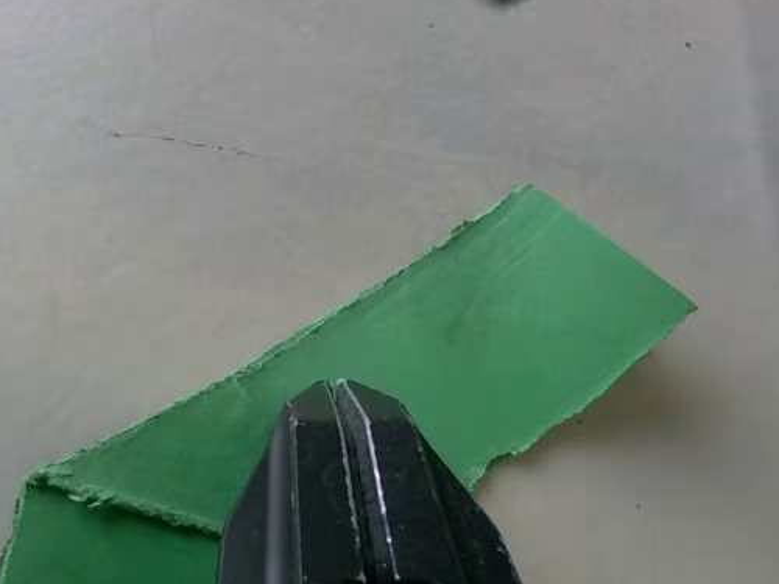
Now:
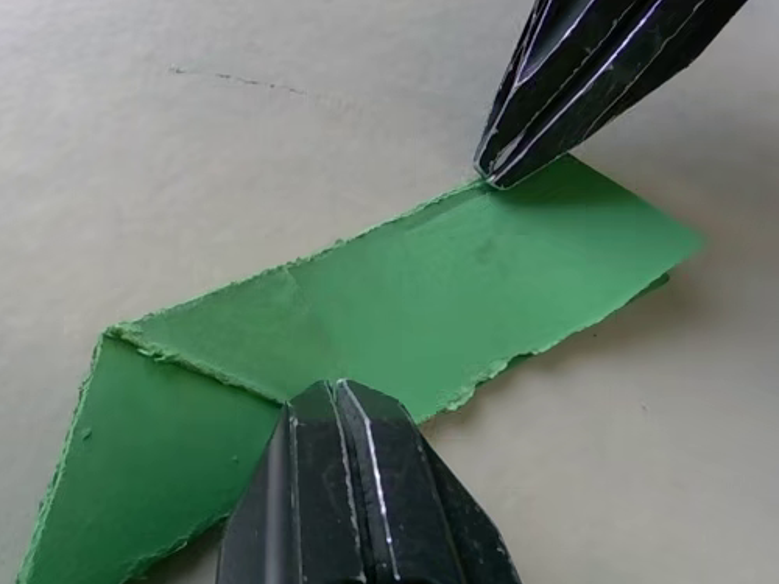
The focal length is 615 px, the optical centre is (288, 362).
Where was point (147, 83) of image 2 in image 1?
[83, 150]
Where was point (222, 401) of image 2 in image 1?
[166, 542]
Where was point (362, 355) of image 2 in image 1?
hidden
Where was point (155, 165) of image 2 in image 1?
[91, 247]
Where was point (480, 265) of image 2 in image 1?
[452, 352]
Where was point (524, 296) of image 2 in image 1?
[501, 385]
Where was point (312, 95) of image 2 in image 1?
[264, 157]
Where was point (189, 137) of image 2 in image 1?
[130, 212]
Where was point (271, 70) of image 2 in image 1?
[220, 130]
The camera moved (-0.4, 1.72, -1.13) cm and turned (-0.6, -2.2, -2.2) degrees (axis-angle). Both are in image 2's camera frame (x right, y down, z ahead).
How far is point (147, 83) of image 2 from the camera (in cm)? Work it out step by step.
In image 1: (83, 150)
Lens distortion: small
Without the rotation = (83, 150) rotated by (0.6, 2.2, 2.2) degrees = (117, 138)
Disparity in y = 138 - 83 = 55 px
Pixels from centre = 138 - 362 = -224 px
Depth = (focal length × move down - pixels from centre × move ahead) / disparity = (615 × 1.72 - (-224) × (-1.13)) / 55 = (1057.8 - 253.12) / 55 = 804.68 / 55 = 14.6 cm
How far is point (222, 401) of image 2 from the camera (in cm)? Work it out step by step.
In image 1: (166, 542)
Lens distortion: small
Without the rotation = (166, 542) rotated by (0.6, 2.2, 2.2) degrees = (184, 529)
Disparity in y = 529 - 401 = 128 px
Pixels from centre = 529 - 362 = 167 px
Depth = (focal length × move down - pixels from centre × move ahead) / disparity = (615 × 1.72 - 167 × (-1.13)) / 128 = (1057.8 - (-188.71)) / 128 = 1246.51 / 128 = 9.7 cm
